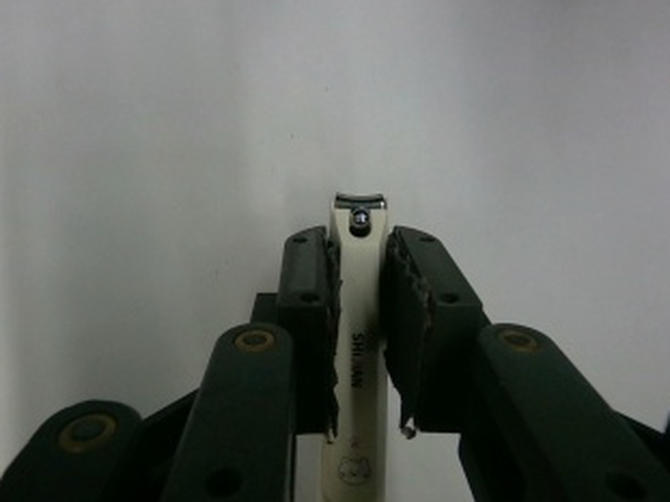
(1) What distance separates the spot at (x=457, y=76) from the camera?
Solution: 139 mm
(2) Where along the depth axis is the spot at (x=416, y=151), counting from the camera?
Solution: 136 mm
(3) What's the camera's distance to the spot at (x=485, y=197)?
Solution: 135 mm
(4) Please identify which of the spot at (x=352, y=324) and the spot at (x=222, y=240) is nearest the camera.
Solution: the spot at (x=352, y=324)
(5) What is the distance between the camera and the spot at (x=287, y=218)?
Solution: 133 mm
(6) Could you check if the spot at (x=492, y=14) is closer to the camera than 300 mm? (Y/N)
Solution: Y
